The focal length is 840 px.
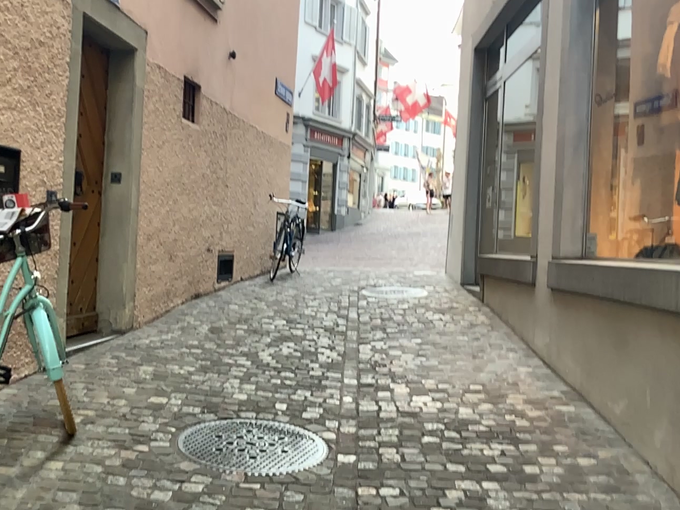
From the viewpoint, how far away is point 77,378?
4795 millimetres

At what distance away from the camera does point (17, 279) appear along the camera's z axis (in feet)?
11.8

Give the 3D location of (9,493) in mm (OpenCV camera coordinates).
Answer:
(-1230, 890, 3106)

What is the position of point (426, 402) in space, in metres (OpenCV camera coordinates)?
(0.47, 0.81, 4.72)

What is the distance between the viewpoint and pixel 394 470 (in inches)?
145

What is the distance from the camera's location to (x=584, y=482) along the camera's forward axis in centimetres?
359

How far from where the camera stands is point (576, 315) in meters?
5.07

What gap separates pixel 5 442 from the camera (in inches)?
142

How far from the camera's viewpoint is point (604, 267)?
4.50 metres

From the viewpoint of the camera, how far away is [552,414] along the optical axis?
4.53 metres

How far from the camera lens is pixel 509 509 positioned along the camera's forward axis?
3.30 m

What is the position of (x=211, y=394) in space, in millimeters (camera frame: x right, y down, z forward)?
(-705, 767, 4632)
